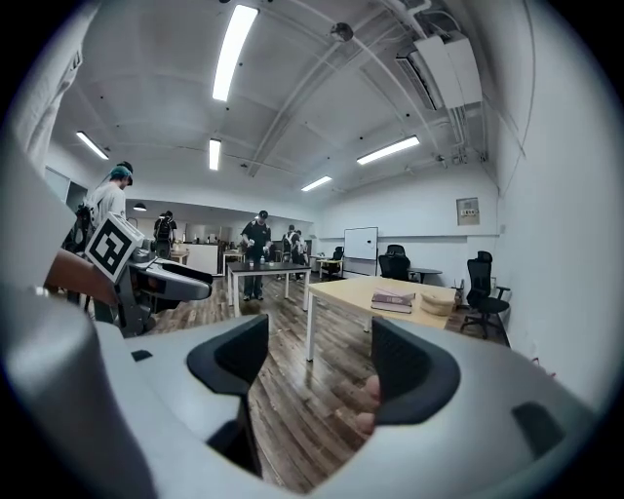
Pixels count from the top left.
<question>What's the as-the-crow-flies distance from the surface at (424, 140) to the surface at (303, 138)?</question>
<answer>Estimated: 256.7 cm.</answer>
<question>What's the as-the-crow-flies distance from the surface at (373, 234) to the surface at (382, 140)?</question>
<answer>Estimated: 229.5 cm.</answer>
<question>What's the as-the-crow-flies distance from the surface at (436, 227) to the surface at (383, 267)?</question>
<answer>Estimated: 170.0 cm.</answer>
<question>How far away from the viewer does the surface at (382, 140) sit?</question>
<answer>Estimated at 257.2 cm.</answer>
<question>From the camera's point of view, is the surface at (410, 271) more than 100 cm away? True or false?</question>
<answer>true</answer>
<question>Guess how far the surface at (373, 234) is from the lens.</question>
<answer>I'd estimate 382.7 cm.</answer>
